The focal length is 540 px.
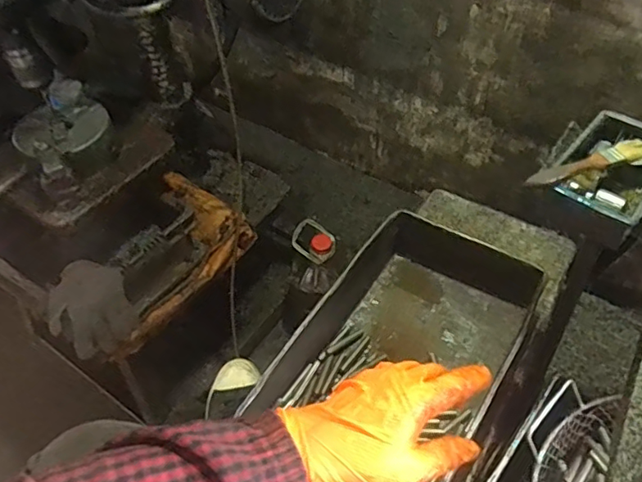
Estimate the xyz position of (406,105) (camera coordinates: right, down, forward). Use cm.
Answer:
(27.0, -42.5, 167.0)

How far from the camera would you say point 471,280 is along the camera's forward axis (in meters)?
1.108

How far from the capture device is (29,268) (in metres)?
1.327

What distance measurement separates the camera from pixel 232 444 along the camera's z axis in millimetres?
396

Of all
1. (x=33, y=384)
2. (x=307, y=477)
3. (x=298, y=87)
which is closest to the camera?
(x=307, y=477)

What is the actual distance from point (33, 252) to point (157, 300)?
15.28 inches

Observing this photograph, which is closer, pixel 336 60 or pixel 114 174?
pixel 114 174

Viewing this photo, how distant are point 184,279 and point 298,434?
816 millimetres

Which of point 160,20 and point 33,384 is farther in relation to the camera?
point 33,384

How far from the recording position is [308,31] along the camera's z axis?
5.692 feet

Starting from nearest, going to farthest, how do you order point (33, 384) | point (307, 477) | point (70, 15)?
point (307, 477) < point (70, 15) < point (33, 384)

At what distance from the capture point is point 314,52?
1791 millimetres

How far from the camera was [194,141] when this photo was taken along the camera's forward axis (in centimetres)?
133.6

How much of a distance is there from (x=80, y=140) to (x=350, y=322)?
0.577 meters

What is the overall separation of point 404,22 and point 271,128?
758 millimetres

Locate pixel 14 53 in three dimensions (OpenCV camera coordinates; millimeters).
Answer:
(-485, -298, 882)

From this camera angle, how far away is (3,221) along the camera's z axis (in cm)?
105.6

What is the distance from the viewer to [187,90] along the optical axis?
1.205m

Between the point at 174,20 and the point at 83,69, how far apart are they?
0.650ft

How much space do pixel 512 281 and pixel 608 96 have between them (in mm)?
536

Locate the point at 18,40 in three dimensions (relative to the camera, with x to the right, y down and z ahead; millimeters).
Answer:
(-473, -316, 871)

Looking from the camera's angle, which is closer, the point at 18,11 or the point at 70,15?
the point at 18,11

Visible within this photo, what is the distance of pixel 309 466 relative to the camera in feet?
1.296
